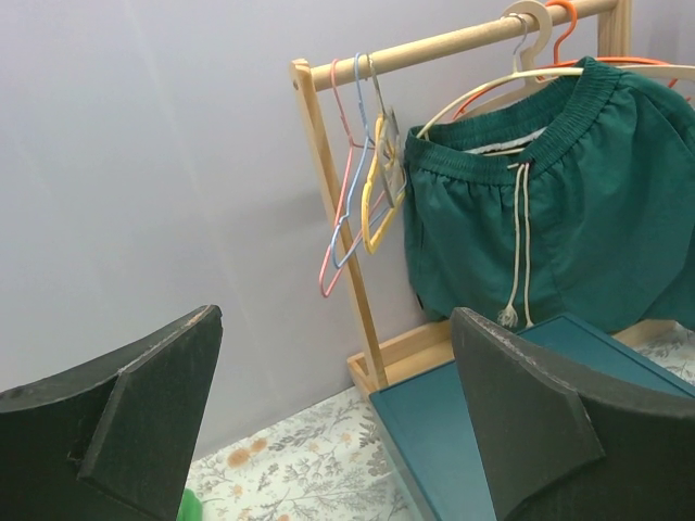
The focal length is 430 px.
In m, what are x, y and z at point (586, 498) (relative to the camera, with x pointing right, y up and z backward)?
(0.042, -0.039, -0.070)

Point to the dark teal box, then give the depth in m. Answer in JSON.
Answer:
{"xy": [456, 434], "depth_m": 0.492}

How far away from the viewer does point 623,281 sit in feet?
2.196

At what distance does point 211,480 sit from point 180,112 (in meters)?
0.595

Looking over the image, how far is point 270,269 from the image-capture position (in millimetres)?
736

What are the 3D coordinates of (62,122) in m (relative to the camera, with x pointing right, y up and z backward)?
(-0.375, 0.193, -0.571)

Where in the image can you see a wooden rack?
[352, 267]

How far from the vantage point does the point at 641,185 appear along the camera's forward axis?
23.50 inches

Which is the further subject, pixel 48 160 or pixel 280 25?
pixel 280 25

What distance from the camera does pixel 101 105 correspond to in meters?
0.582

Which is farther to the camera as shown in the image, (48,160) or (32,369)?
(32,369)

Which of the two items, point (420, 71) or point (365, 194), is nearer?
point (365, 194)

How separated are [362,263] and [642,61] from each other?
1.703ft

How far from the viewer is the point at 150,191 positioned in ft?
2.083

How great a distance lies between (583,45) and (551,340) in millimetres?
522

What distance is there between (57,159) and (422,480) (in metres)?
0.623

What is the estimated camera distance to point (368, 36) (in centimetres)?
68.6

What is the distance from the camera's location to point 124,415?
83mm

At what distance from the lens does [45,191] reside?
0.586 meters
